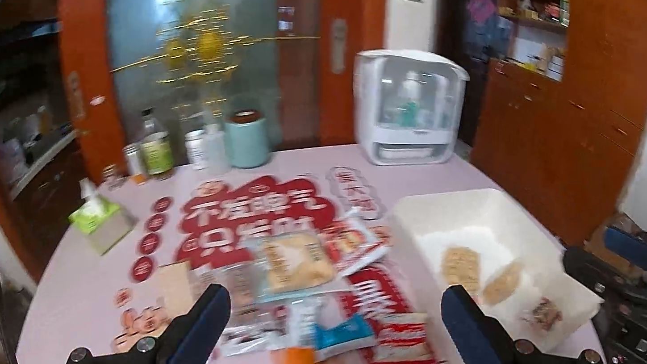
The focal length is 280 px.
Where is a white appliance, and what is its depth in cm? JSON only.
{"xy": [407, 94], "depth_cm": 63.4}
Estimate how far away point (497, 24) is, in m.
1.90
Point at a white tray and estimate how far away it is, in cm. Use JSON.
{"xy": [484, 221], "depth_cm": 50.4}
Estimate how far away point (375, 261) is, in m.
0.44
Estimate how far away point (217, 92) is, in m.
0.66
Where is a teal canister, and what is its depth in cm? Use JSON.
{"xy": [246, 130], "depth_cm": 62.5}
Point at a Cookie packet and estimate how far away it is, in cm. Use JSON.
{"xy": [352, 247], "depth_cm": 40.7}
